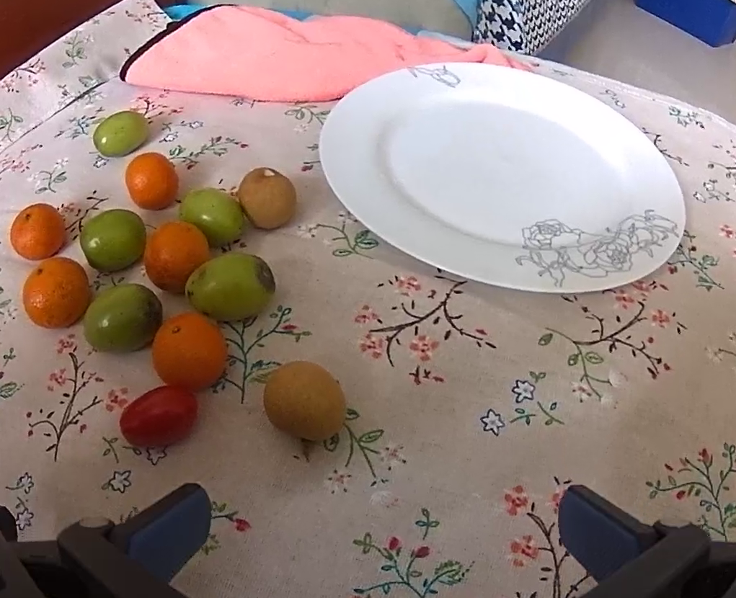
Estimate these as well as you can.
Query: Estimate the depth separation of point (153, 112) relative to point (616, 216). No need to be exact. Use a full sentence.
Result: Measured from the camera, point (153, 112) sits behind point (616, 216) by 0.08 meters.
Query: In terms of distance from the camera, does the pink cloth at (276, 63) exceed point (83, 253)?
Result: Yep
Query: Does point (16, 462) fall at a range of less than 0.32 meters from the camera?
Result: Yep
Query: Check whether point (363, 457) lies at a greater depth than point (316, 143).
Result: Nope
Query: please estimate depth for point (369, 391)
No need to be exact. Use a full sentence.
Result: Relative to the camera, point (369, 391) sits at a depth of 0.21 meters.
Query: Tell me the distance between the pink cloth at (276, 63) and point (153, 112). No need to be exact. Use a full sentence.
Result: distance from the pink cloth at (276, 63) to point (153, 112) is roughly 0.09 meters
